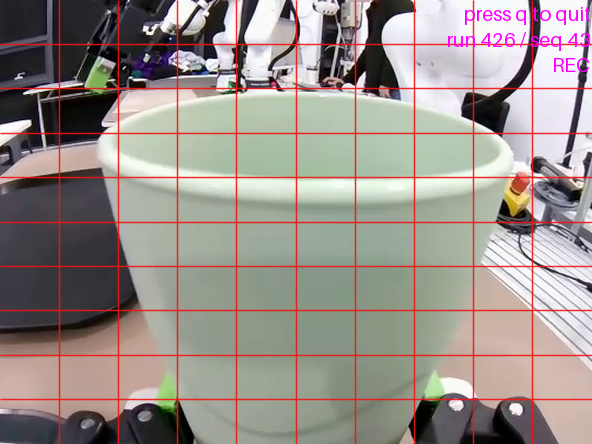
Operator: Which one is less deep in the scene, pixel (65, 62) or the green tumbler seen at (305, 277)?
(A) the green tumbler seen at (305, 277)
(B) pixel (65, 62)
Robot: A
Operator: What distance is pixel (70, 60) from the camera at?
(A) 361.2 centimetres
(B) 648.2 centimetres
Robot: A
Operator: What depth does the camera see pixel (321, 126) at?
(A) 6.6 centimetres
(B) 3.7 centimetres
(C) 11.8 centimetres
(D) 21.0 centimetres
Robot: C
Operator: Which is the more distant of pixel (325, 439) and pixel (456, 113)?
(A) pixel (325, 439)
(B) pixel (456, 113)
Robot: B
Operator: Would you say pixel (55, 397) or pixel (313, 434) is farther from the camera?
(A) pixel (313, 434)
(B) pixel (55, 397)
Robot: B
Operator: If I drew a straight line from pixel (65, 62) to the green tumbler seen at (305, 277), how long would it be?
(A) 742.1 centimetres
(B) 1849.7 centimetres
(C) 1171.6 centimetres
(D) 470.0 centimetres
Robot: D
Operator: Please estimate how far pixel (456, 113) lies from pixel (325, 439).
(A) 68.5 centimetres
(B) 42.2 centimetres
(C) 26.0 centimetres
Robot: A
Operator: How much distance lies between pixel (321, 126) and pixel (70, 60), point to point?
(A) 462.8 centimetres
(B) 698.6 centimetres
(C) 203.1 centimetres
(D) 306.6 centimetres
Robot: A
